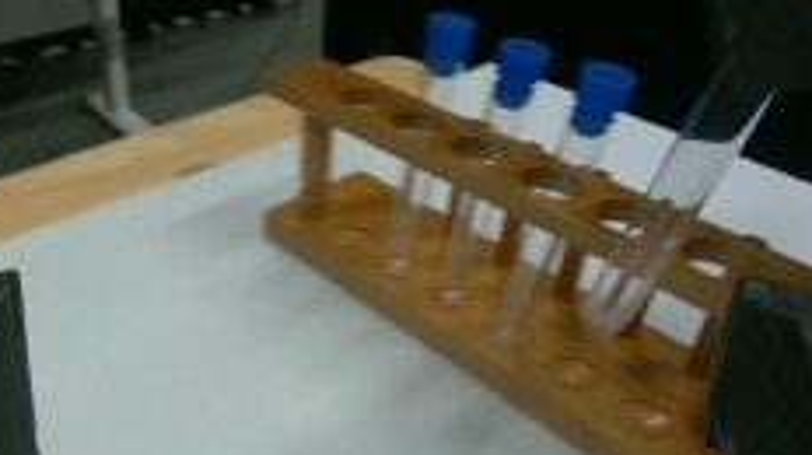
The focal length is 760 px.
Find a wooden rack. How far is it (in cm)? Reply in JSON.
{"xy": [614, 393], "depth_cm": 28.0}
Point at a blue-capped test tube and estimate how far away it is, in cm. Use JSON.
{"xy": [449, 26], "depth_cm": 27.3}
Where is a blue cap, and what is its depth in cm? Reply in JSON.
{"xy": [603, 78], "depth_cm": 24.0}
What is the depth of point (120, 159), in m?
0.486
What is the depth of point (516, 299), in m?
0.304
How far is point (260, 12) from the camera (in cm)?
251.7
